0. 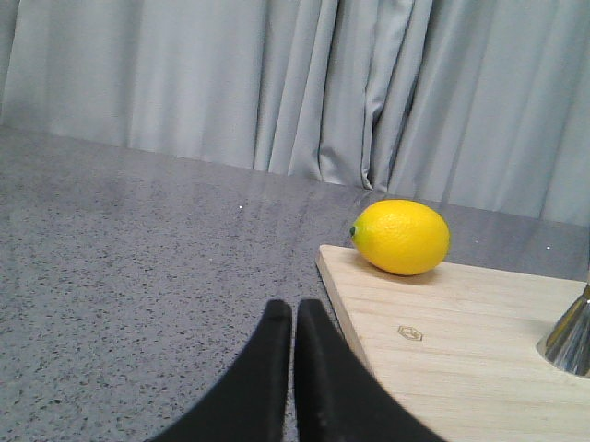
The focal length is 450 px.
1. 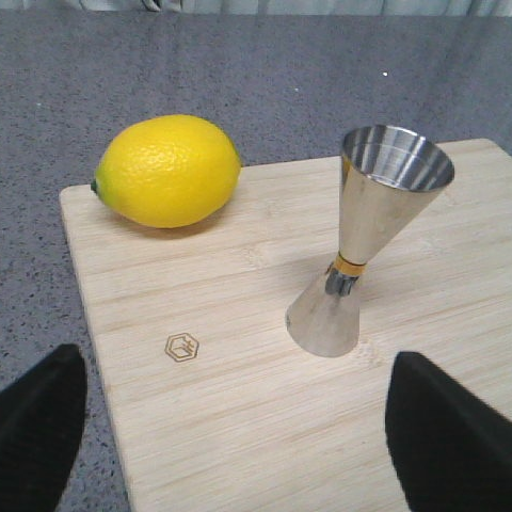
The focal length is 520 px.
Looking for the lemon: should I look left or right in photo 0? Right
